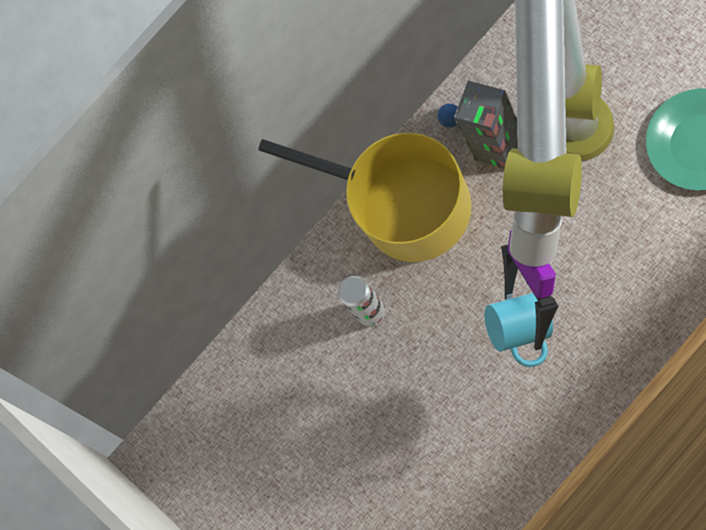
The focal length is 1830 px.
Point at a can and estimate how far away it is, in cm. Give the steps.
Location: (361, 300)
Edge pixels: (350, 310), (373, 291)
Apparent size = sqrt((373 - 350)^2 + (310 - 291)^2) = 30 px
Physical size ≈ 5.0 cm
Depth = focal length * physical size / apparent size = 1830 * 5.0 / 30 = 305.0 cm
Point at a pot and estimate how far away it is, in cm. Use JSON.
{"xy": [400, 193], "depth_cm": 322.8}
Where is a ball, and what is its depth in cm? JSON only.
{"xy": [447, 115], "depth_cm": 321.0}
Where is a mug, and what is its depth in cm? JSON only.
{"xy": [515, 327], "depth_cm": 282.4}
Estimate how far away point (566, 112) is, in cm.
299.9
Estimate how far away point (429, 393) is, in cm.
311.2
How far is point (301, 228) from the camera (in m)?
3.966
